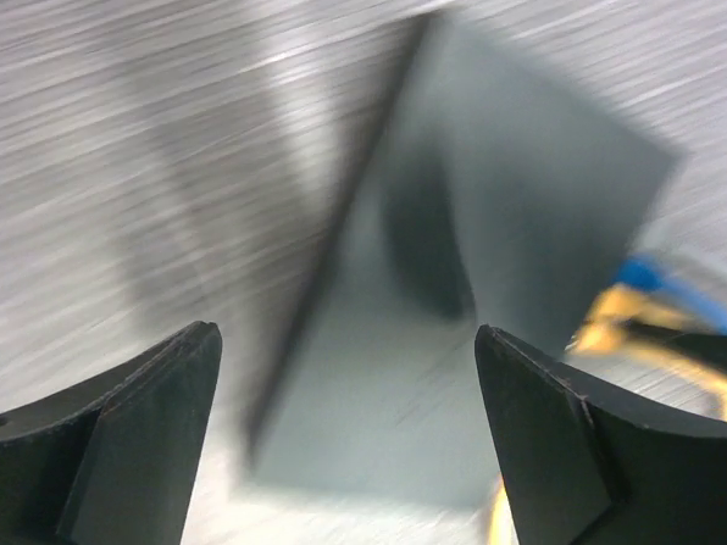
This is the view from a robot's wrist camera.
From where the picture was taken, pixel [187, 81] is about 5 in away.
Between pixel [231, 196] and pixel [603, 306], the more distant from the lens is pixel [603, 306].
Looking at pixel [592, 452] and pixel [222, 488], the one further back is pixel [222, 488].
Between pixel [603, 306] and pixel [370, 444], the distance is 4 in.
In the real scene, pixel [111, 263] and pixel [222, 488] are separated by 4 in, point to point.
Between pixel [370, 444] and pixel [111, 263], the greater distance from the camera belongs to pixel [370, 444].
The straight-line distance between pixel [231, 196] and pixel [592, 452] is 5 in.
